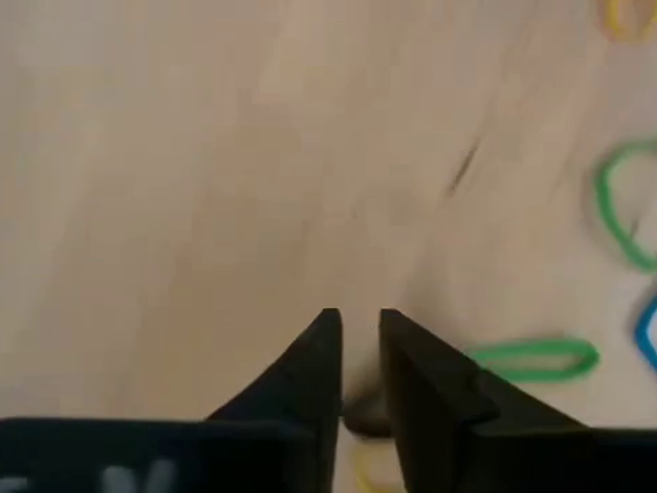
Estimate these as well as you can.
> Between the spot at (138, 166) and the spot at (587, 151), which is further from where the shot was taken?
The spot at (587, 151).
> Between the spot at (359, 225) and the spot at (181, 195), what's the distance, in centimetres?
7.5 cm.
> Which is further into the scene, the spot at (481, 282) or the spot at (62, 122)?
The spot at (481, 282).
